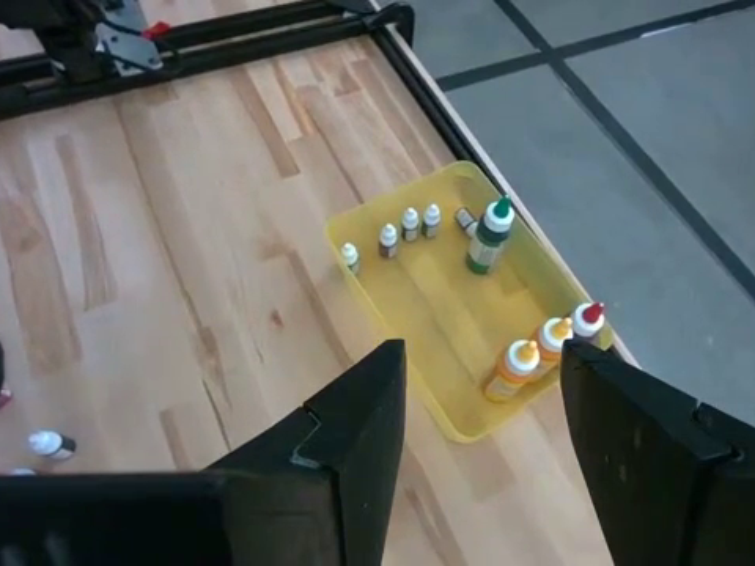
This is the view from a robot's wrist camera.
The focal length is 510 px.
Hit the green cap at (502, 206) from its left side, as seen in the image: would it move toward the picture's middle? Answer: no
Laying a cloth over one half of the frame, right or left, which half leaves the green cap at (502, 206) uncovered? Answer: left
